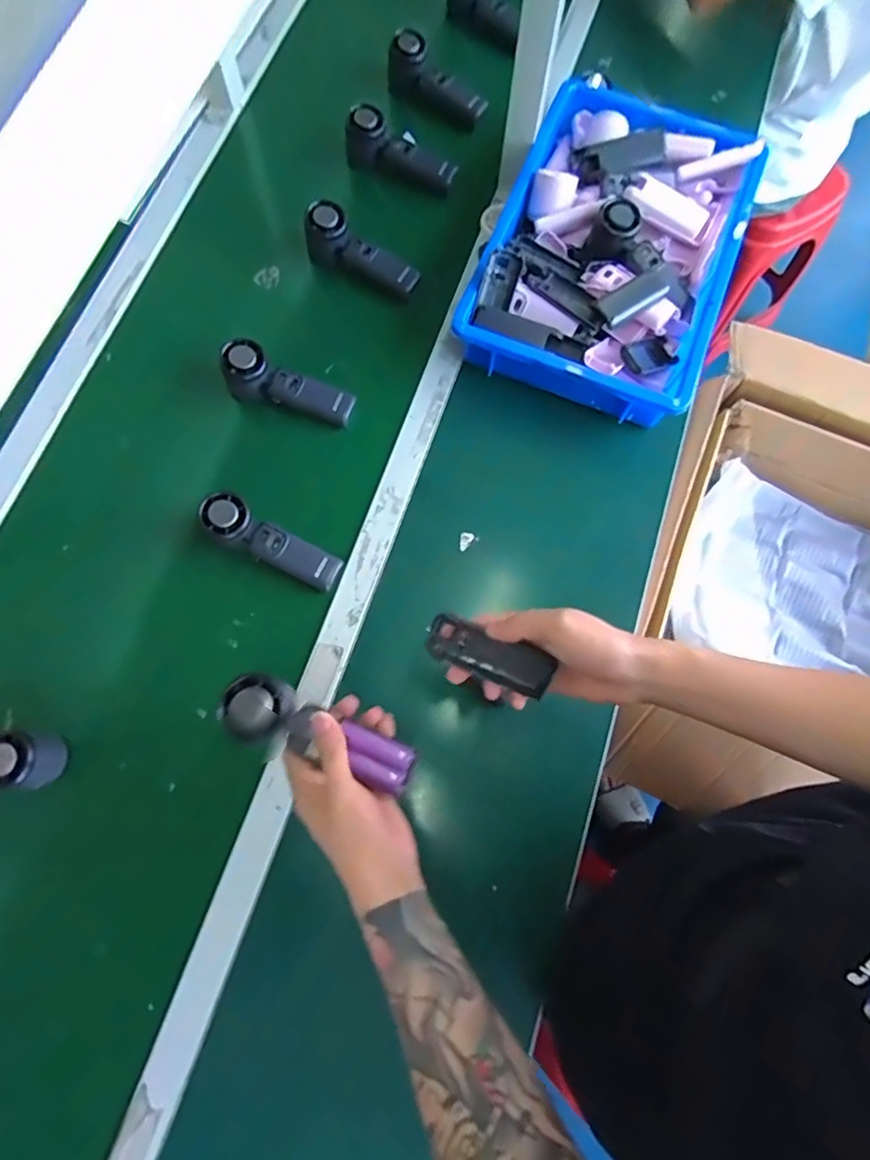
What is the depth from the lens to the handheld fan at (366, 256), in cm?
77.3
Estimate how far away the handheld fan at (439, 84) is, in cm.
85.6
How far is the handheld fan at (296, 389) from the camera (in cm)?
72.6
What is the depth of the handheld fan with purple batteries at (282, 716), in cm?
47.5
